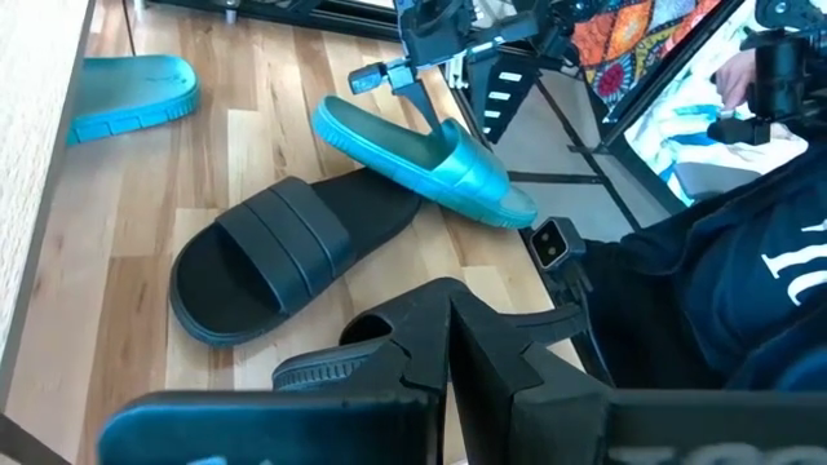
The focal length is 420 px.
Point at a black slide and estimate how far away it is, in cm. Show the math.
Location: (253, 266)
Opposite edges: (251, 197), (324, 290)
Size in pixels = √((324 − 251)² + (290 − 197)²) = 118 px
Physical size ≈ 9.2 cm
Distance from the camera = focal length × physical size ÷ size in pixels = 420 × 9.2 ÷ 118 = 32.7 cm
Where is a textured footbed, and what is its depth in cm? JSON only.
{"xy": [225, 305], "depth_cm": 29.8}
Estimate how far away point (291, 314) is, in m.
0.317
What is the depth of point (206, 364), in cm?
29.6
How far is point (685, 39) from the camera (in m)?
1.877
